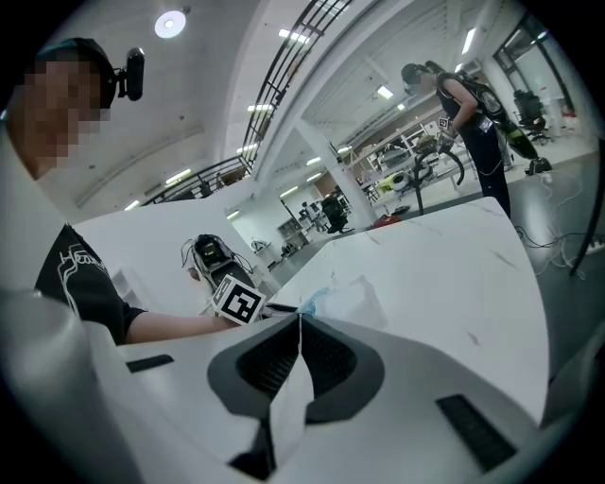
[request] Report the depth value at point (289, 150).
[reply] 3.35 meters from the camera.
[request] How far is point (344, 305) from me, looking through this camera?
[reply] It's 0.25 meters away.
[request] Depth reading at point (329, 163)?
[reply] Looks like 2.25 meters.
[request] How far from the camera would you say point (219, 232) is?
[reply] That's 2.07 meters.
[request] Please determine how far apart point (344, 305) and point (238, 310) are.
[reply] 0.19 meters
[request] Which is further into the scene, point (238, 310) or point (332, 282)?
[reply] point (332, 282)
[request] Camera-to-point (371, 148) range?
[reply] 1.88 meters from the camera.
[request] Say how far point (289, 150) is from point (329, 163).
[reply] I get 1.71 meters.
